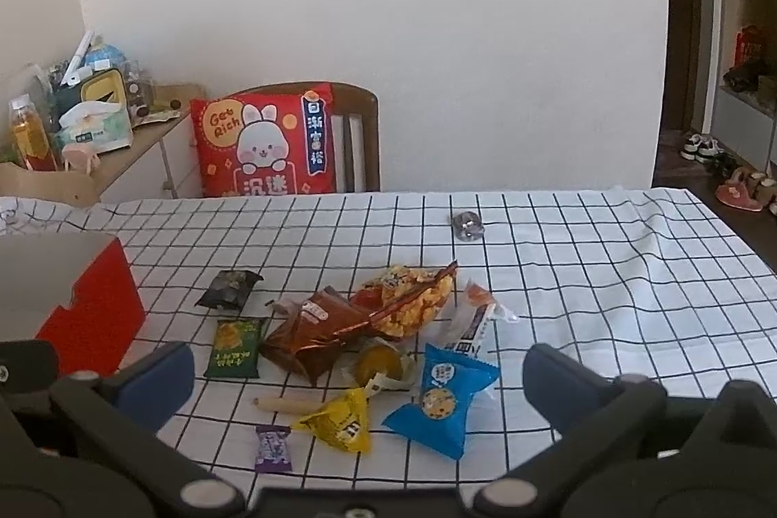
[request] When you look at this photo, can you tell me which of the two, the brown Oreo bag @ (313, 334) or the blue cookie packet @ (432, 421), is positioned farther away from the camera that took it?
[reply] the brown Oreo bag
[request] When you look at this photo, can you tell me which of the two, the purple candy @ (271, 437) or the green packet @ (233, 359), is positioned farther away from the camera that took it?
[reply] the green packet
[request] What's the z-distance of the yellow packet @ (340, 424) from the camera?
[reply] approx. 36.9 centimeters
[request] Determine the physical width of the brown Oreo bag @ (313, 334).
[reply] approx. 5.6 centimeters
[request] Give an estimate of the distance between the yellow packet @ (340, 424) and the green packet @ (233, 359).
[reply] approx. 13.8 centimeters
